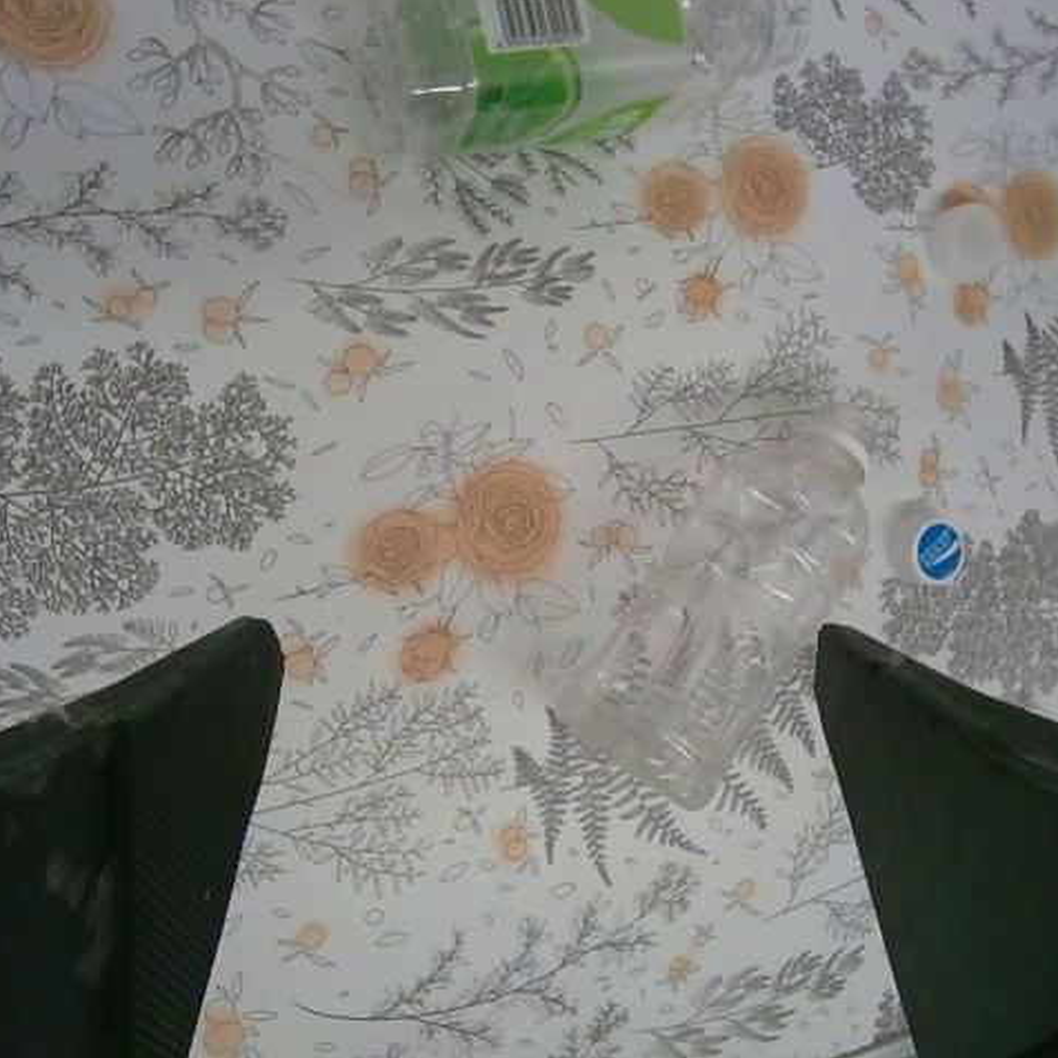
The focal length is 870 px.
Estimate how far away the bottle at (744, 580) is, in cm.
36.3
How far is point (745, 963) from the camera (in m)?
0.368
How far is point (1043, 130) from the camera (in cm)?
40.1
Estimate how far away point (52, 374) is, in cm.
27.1
